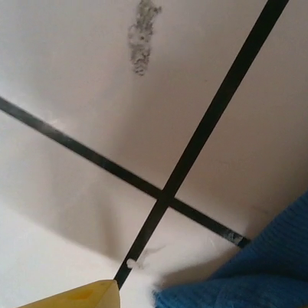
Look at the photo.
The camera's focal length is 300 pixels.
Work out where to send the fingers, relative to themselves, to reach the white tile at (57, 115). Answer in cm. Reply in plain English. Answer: The arm brings its fingertips to the white tile at (57, 115) by translating the gripper 3.8 centimetres to the left, 5.2 centimetres up and 1.8 centimetres forward.
